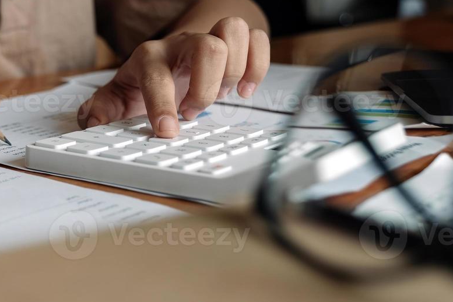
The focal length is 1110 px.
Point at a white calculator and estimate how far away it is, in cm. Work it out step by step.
Location: (197, 158)
Endpoints: (27, 158), (402, 142)
Span in pixels = √((402 − 27)² + (158 − 142)²) = 375 px
Actual span ≈ 17.5 cm
Depth = focal length × actual span / span in pixels = 1110 × 17.5 / 375 = 51.8 cm
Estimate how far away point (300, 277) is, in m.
0.37
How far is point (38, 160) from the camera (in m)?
0.53
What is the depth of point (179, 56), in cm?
63.7
